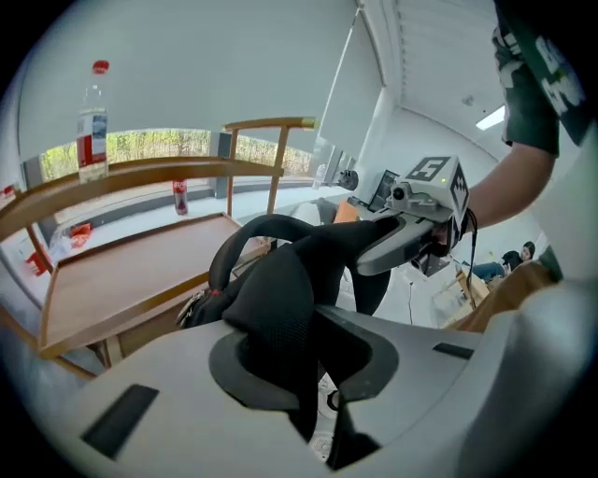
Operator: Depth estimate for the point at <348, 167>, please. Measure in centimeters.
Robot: 301.3
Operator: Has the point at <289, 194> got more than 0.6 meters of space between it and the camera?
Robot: Yes
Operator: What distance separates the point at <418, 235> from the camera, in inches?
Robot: 5.0
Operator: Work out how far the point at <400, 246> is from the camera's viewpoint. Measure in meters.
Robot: 0.128
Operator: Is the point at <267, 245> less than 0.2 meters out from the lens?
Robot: No
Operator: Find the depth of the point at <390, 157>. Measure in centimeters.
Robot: 339.1
